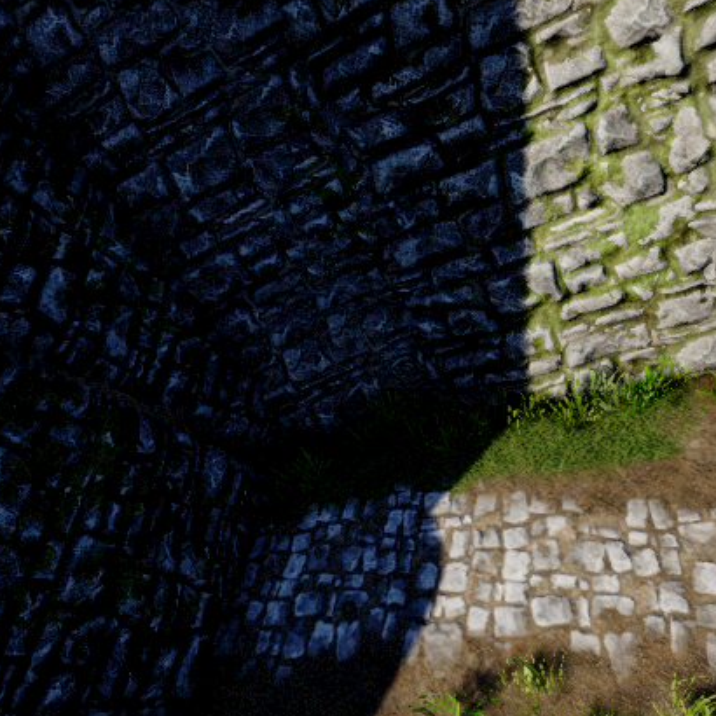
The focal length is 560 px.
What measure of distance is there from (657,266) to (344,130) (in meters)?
3.86

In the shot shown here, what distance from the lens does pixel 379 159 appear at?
6.41 m

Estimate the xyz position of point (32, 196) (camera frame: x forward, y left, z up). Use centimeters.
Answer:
(616, 354, 175)

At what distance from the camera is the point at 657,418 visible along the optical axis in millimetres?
6583

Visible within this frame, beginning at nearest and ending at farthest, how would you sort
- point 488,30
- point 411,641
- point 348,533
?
point 488,30
point 411,641
point 348,533

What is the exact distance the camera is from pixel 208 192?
702 centimetres

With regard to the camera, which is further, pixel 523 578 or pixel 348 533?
pixel 348 533

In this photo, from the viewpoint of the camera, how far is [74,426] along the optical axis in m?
5.94

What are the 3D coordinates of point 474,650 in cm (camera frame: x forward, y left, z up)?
(550, -116, -290)

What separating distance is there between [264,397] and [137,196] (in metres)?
3.17

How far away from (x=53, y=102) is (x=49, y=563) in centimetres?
516

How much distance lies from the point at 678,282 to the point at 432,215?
2.91 metres

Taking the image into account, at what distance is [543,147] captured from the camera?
5936 millimetres

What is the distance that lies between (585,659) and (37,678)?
503cm

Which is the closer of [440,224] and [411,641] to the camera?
[411,641]

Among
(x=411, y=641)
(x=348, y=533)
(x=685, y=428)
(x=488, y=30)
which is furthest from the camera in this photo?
(x=348, y=533)

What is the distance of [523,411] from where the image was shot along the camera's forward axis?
7.46m

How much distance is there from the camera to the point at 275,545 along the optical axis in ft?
24.4

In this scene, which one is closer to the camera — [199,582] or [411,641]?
[411,641]

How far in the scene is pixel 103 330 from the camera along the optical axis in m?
6.47

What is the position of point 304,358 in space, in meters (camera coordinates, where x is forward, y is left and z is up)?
(7.93, 0.75, -0.02)

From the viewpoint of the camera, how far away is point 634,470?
6.21m

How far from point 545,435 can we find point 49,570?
568 centimetres
